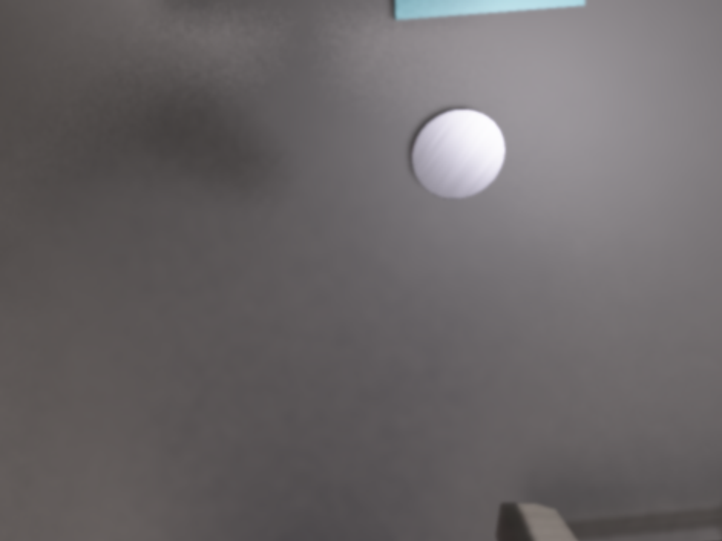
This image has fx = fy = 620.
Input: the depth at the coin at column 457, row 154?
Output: ~17.2 centimeters
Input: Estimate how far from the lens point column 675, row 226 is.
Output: ~19.0 centimeters
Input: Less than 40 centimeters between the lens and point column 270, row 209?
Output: Yep
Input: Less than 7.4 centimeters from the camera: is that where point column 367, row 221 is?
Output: Nope
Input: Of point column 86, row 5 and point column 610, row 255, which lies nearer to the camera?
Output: Point column 86, row 5
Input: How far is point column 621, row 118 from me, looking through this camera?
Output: ~17.4 centimeters
